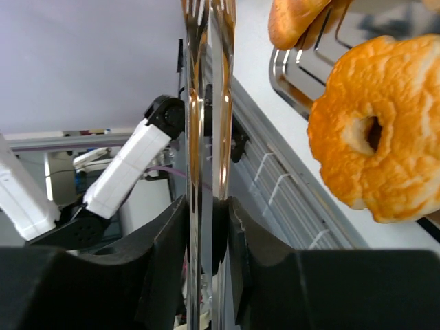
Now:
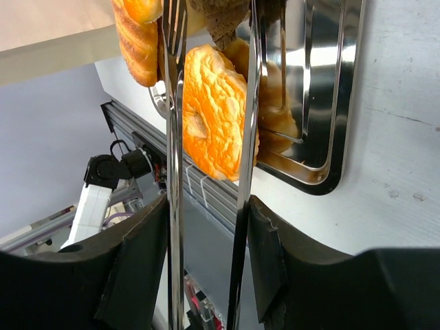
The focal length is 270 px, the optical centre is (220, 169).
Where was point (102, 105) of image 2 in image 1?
[180, 39]
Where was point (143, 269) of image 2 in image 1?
on the gripper
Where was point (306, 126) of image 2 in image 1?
out of view
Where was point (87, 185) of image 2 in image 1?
[148, 124]
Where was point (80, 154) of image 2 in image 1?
[137, 81]
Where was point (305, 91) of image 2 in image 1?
out of view
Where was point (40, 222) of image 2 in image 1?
[72, 133]
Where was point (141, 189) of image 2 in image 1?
[180, 142]
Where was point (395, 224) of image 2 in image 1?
out of view
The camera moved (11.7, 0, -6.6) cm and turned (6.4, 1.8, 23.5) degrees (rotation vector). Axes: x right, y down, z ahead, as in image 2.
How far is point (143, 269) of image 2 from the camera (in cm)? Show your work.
Match in image 1: it moves with the camera, so can't triangulate
Depth by eye ≈ 9.4 cm
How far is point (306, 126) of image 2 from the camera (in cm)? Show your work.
Match in image 1: out of view, so can't triangulate
Depth by eye ≈ 22.0 cm
